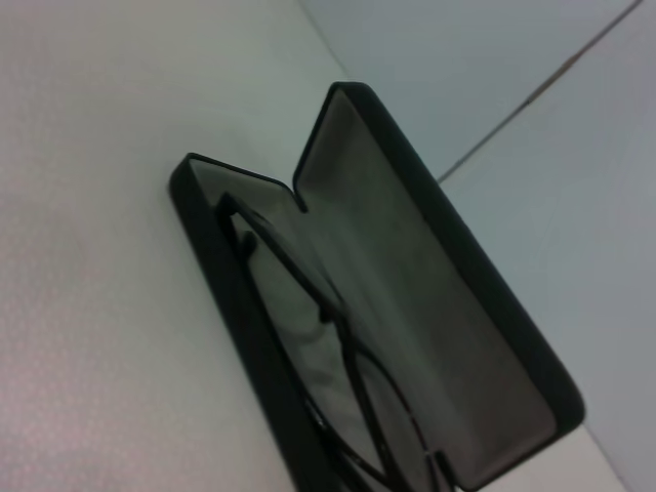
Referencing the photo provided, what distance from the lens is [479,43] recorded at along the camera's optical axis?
1.544ft

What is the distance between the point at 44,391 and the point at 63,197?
69 mm

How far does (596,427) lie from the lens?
1.493 feet

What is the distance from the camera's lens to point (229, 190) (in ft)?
0.810

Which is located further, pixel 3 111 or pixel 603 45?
pixel 603 45

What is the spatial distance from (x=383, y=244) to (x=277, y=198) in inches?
2.24

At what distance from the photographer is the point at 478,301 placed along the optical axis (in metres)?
0.208

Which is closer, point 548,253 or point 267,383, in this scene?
point 267,383

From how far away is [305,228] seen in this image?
277 millimetres

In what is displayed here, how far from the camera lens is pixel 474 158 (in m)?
0.474

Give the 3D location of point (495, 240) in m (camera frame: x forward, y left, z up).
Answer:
(0.471, -0.122, 0.005)

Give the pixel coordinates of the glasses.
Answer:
(343, 343)

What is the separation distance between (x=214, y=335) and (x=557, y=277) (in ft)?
1.031

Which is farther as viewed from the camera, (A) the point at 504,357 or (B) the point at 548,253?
(B) the point at 548,253

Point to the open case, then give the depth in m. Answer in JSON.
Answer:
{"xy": [238, 309], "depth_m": 0.218}

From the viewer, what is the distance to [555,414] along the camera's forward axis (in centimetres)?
19.0

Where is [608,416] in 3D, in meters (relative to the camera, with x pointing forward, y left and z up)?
(0.455, -0.198, -0.123)

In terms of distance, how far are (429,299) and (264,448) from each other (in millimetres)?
79

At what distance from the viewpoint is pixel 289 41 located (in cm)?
47.8
